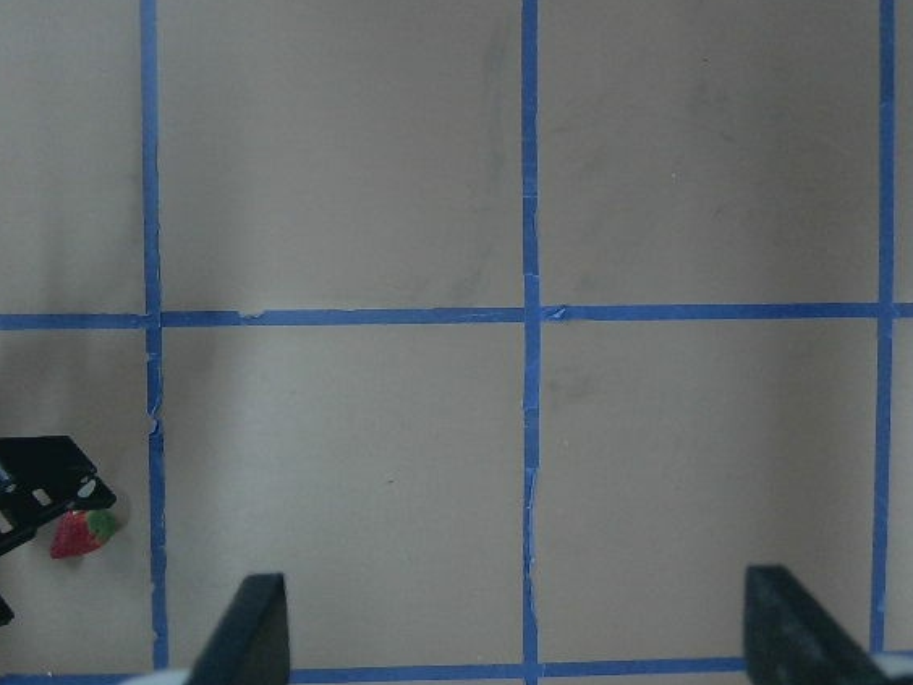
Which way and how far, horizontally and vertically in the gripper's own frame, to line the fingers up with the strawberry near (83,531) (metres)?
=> Left: 0.245 metres and down: 0.107 metres.
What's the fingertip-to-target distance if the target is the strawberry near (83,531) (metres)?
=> 0.396 metres.
